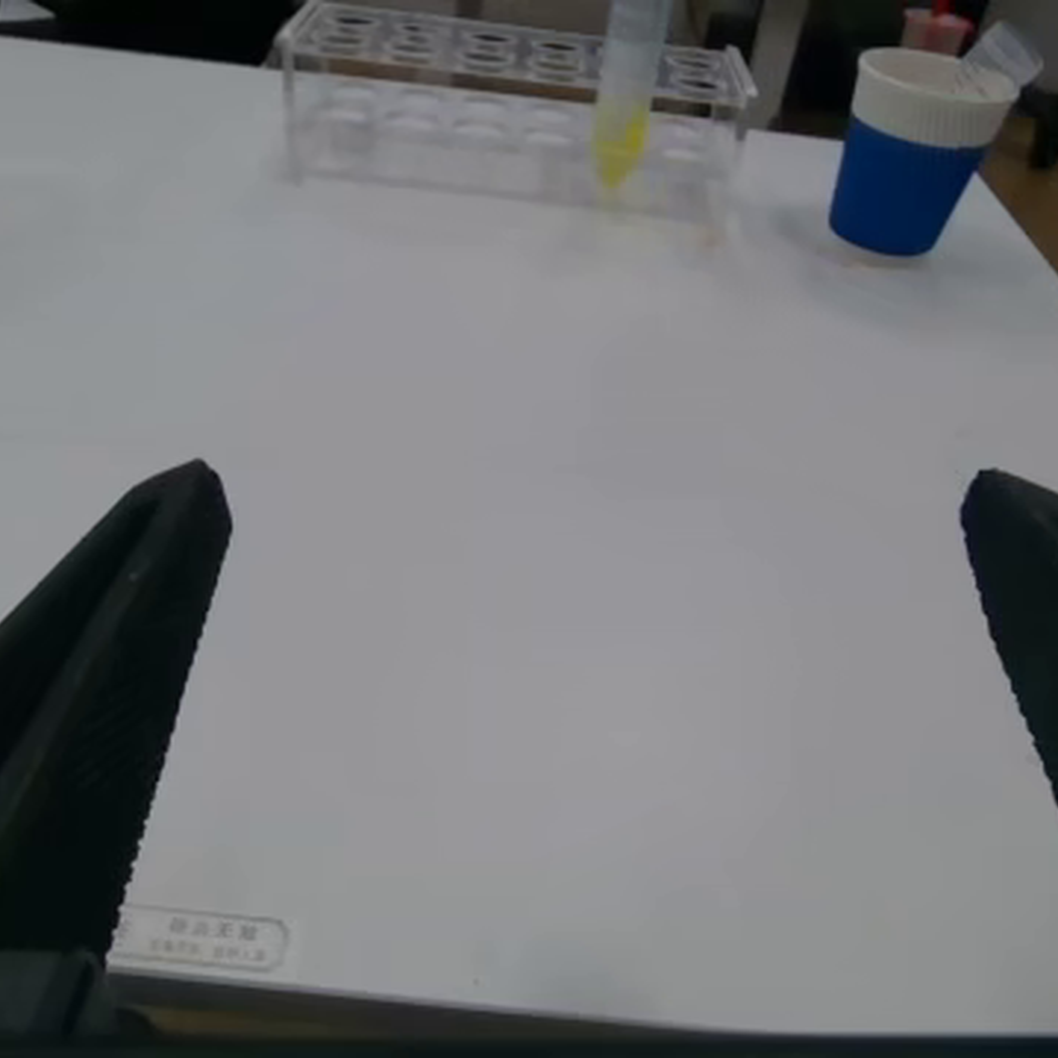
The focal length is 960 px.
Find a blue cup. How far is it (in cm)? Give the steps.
Location: (927, 113)
Endpoints: (903, 254), (941, 58)
Apparent size = √((941 - 903)² + (254 - 58)²) = 200 px
Real size ≈ 10.0 cm
Distance = focal length × real size / apparent size = 960 × 10.0 / 200 = 48.0 cm
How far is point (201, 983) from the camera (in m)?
0.213
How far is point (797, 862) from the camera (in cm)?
25.0
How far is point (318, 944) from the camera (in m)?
0.221
